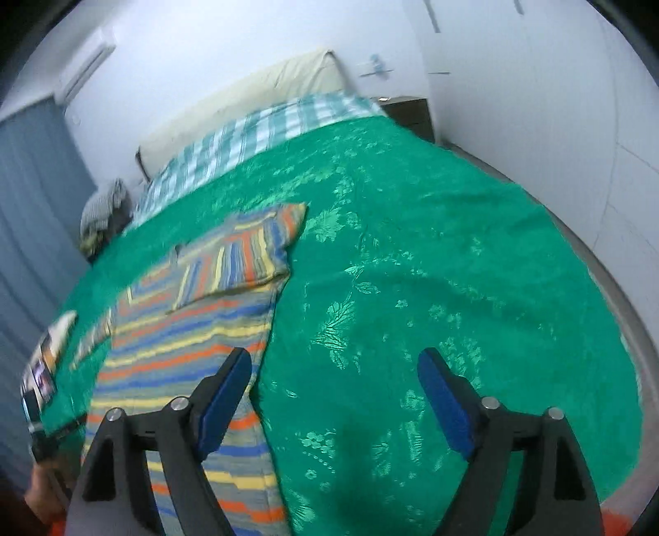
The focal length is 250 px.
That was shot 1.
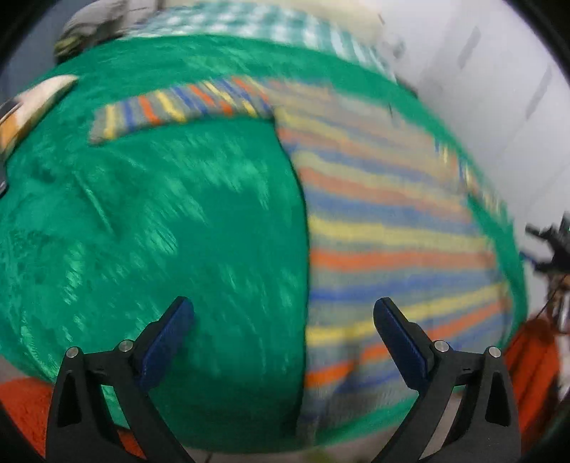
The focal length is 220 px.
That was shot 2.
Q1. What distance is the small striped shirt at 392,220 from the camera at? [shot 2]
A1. 20.2 cm

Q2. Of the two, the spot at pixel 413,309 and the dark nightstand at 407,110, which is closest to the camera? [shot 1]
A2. the spot at pixel 413,309

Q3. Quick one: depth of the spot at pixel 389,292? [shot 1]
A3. 22.8 cm

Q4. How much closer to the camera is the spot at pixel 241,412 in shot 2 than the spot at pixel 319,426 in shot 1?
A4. 7.1 cm

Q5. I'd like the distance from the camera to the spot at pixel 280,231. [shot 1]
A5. 36.3 cm

